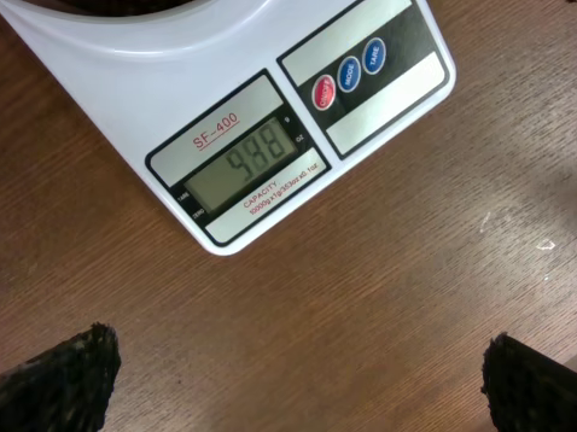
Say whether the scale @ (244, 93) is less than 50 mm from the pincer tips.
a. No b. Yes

a.

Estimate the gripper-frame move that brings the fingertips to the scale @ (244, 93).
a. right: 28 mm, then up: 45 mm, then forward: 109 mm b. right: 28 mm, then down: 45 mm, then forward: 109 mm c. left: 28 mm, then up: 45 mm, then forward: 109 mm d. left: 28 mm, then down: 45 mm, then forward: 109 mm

c.

